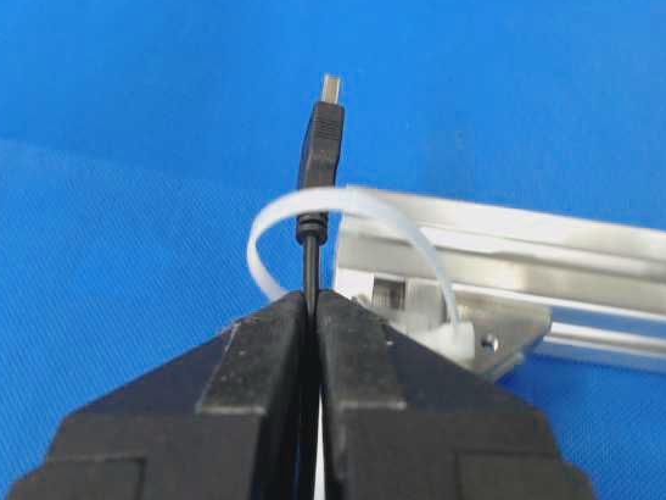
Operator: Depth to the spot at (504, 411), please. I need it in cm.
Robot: 9.3 cm
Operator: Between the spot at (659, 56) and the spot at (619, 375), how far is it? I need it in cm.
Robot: 12.6 cm
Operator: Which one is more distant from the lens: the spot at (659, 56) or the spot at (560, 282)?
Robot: the spot at (659, 56)
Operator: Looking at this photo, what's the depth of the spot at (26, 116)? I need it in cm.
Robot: 24.0 cm
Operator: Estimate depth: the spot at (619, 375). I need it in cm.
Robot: 21.0 cm
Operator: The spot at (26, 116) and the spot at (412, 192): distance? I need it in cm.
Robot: 11.9 cm
